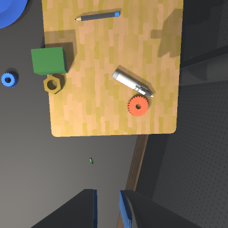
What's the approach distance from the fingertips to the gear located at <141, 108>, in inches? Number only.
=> 11.2
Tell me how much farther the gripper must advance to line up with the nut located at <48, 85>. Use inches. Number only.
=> 11.0
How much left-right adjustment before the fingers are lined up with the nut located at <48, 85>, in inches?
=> 4.8 left
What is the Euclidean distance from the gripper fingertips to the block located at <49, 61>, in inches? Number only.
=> 12.2
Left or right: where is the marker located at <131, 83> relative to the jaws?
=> right
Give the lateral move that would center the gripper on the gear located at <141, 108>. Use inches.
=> 4.3 right
